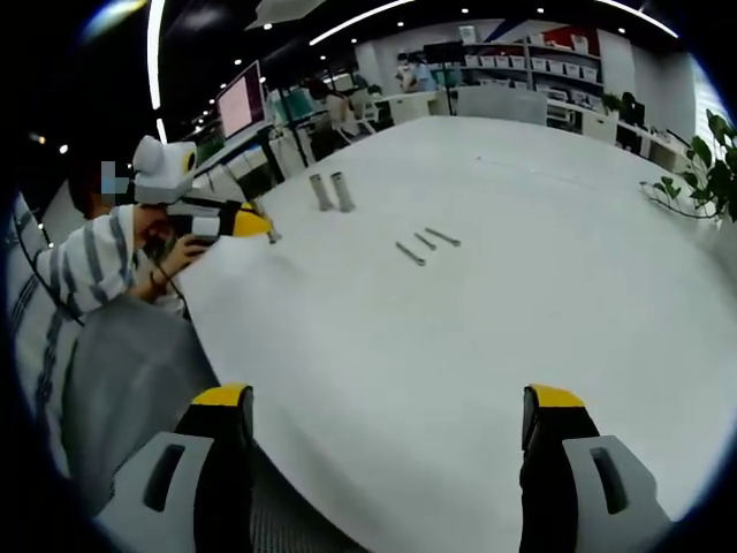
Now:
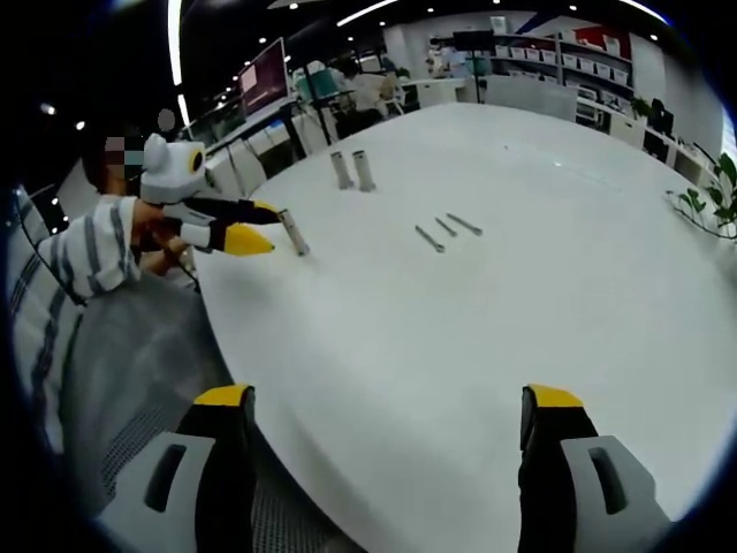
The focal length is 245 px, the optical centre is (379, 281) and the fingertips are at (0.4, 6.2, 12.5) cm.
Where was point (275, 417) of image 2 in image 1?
[274, 430]
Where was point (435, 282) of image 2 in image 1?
[419, 295]
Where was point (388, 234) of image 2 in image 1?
[370, 251]
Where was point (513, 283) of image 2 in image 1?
[494, 290]
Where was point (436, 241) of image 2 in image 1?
[416, 256]
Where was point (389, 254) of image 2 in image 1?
[372, 270]
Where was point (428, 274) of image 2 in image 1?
[411, 288]
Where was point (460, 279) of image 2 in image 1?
[442, 290]
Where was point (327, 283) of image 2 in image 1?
[313, 301]
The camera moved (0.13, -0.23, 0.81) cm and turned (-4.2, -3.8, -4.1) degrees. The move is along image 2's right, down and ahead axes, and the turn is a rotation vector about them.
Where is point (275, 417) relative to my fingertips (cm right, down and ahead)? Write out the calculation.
In image 1: (274, 430)
Lens distortion: too large to triangulate
Depth by eye ≈ 16.2 cm
Right of the camera ≈ -8.4 cm
Down from the camera ≈ 10.9 cm
Offset = (right, down, depth) − fingertips = (-8.4, 10.9, 16.2) − (0.4, 6.2, 12.5) = (-8.8, 4.7, 3.7) cm
Between the fingers? no
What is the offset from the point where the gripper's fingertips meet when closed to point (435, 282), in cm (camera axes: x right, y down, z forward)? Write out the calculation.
In image 1: (419, 295)
Lens distortion: small
Without the rotation = (419, 295) rotated by (4.2, 3.8, 4.1) degrees = (435, 281)
Shift in y = 281 − 282 = -1 px, too small to triangulate
Depth by eye ≈ 21.8 cm
Right of the camera = (x − centre x) × depth ÷ focal length = (435 − 379) × 21.8 ÷ 245 = 5.0 cm
Down from the camera = (y − centre y) × depth ÷ focal length = (282 − 281) × 21.8 ÷ 245 = 0.1 cm
Offset = (right, down, depth) − fingertips = (5.0, 0.1, 21.8) − (0.4, 6.2, 12.5) = (4.6, -6.1, 9.3) cm
Between the fingers? no
